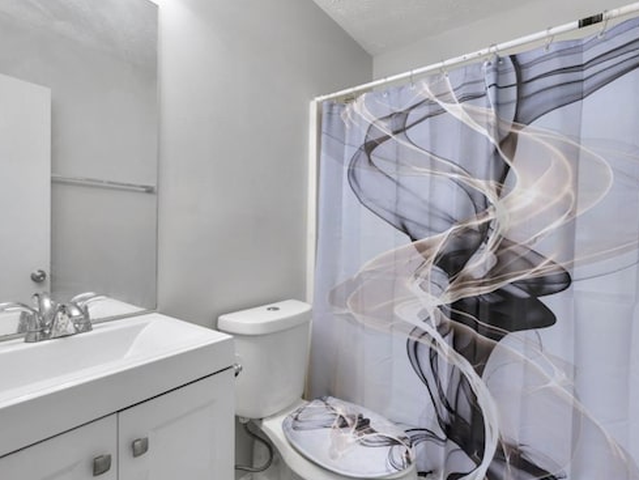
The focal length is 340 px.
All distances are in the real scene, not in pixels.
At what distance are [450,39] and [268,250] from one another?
1.51 meters

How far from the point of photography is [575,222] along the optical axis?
3.84 feet

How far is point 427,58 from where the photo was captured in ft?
6.40

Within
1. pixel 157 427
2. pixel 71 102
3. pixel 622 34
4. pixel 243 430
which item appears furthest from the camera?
pixel 243 430

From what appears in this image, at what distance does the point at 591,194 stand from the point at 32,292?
65.7 inches

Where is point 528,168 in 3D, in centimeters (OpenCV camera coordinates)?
(73, -25, 124)

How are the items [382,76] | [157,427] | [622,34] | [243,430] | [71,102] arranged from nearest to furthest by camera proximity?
1. [157,427]
2. [71,102]
3. [622,34]
4. [243,430]
5. [382,76]

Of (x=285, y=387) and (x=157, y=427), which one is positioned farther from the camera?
(x=285, y=387)

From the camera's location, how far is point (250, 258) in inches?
56.0

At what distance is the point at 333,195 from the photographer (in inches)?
66.0

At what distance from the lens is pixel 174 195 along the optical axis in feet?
3.76

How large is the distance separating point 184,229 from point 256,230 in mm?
340

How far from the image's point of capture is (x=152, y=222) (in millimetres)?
1081

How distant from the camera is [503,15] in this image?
5.72ft

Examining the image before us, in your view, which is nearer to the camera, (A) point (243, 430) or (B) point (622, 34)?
(B) point (622, 34)

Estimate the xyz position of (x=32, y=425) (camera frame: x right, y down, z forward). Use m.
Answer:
(-0.47, 0.30, 0.54)

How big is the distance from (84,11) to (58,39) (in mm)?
125

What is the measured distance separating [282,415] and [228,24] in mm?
1514

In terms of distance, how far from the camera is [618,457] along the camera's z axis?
1.13 metres

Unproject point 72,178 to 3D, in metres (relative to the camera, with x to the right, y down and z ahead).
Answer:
(-0.69, -0.17, 0.92)

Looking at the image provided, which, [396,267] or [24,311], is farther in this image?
[396,267]

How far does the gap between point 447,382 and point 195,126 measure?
4.51 feet

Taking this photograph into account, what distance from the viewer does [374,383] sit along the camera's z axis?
62.4 inches
